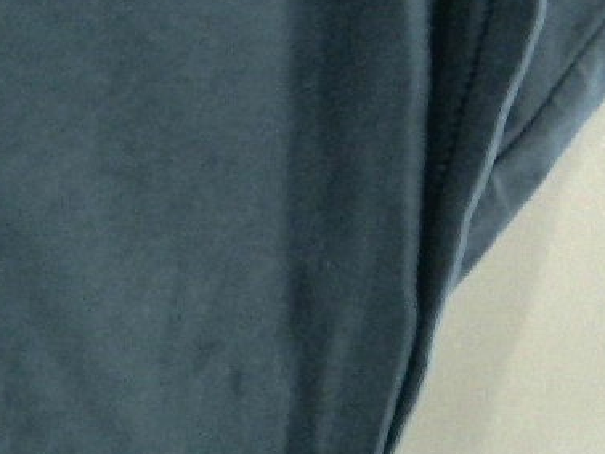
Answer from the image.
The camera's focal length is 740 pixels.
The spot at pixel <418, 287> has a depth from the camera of 16.1 cm.
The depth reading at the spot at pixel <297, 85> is 16.1 cm.
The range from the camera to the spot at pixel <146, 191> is 15.2 cm.
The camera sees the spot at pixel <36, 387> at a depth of 14.4 cm.
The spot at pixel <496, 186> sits 17.1 cm from the camera.
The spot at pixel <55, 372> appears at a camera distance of 14.4 cm.
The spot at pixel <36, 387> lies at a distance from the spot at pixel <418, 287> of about 8.2 cm.
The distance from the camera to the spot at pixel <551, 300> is 19.1 cm.
